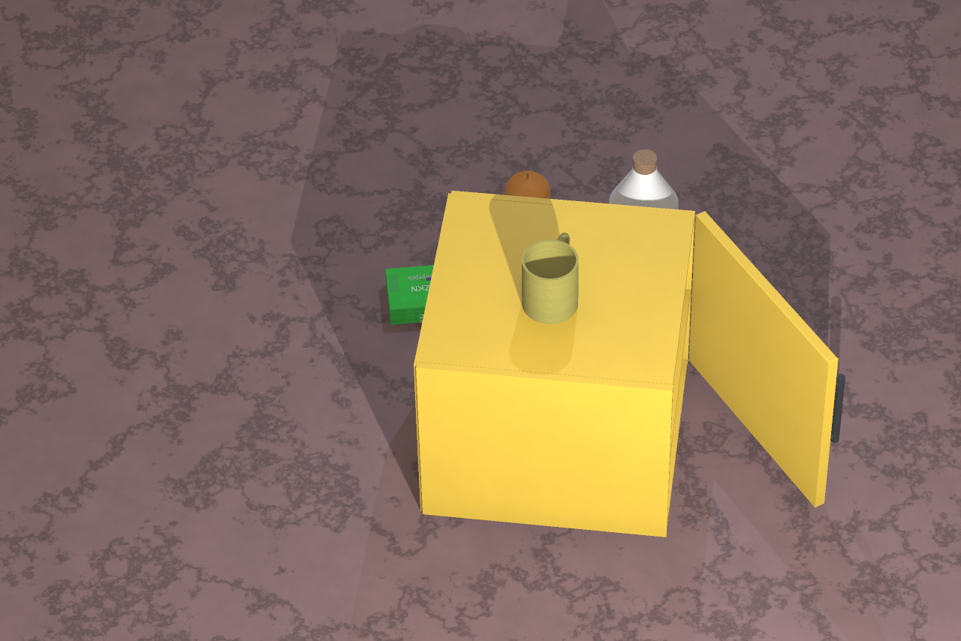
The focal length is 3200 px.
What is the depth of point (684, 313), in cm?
404.7
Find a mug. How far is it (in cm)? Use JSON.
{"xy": [550, 280], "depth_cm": 380.3}
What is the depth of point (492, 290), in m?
3.898
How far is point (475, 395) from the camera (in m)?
3.835
